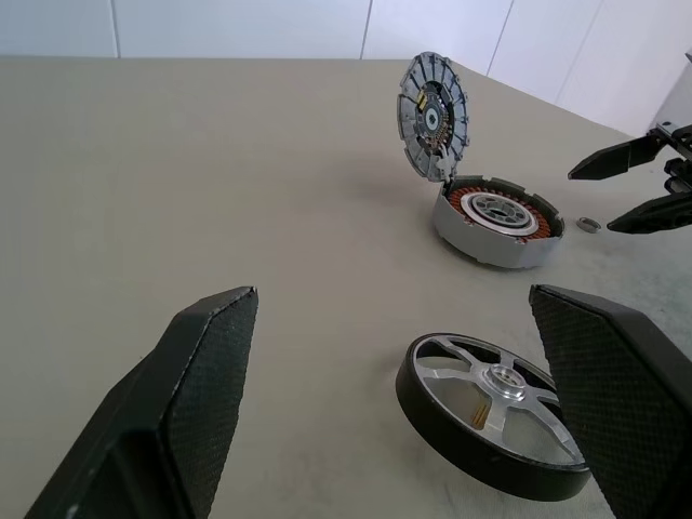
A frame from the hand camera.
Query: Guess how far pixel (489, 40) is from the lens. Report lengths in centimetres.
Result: 86.0 centimetres
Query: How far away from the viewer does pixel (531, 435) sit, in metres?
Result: 0.161 metres
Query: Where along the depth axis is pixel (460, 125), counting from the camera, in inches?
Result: 13.2 inches
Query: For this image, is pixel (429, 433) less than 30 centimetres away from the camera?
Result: yes
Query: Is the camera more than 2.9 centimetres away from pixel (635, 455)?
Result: yes
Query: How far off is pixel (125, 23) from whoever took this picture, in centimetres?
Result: 50.8 centimetres
